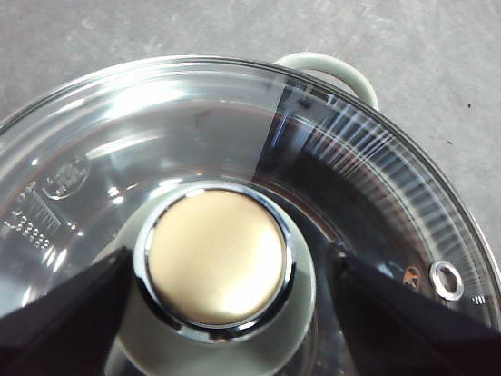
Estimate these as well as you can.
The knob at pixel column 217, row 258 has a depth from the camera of 11.9 cm.
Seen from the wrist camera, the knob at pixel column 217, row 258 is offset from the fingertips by 0.3 cm to the left.
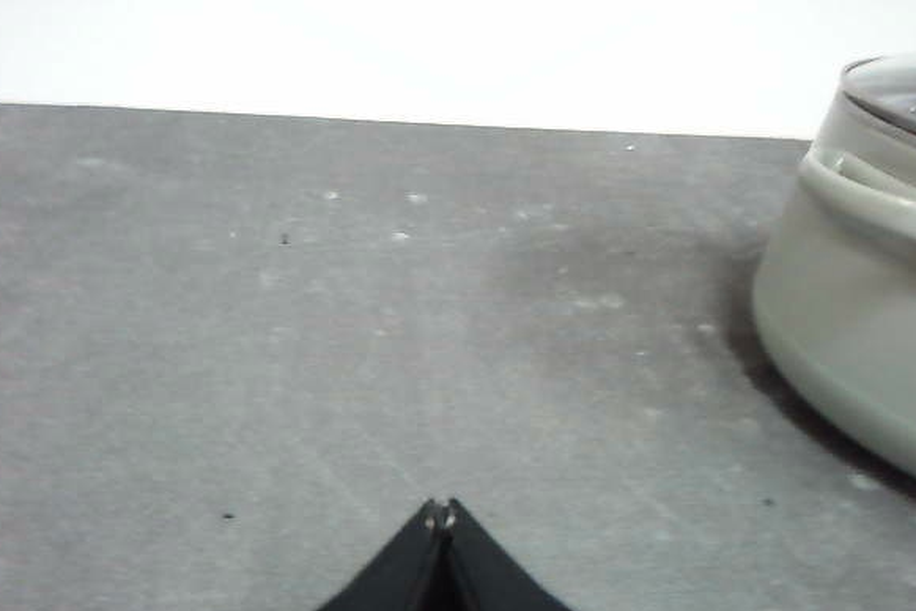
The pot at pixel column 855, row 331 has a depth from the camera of 29.7 cm.
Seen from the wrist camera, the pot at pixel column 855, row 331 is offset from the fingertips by 17.1 cm to the right.
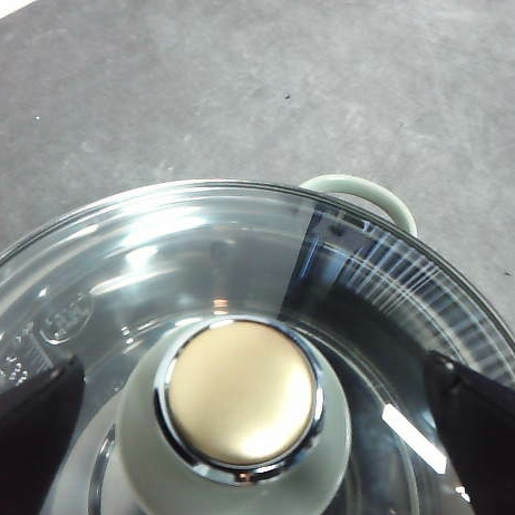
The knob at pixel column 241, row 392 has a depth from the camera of 13.5 cm.
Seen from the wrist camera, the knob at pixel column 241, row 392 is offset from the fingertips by 0.3 cm to the left.
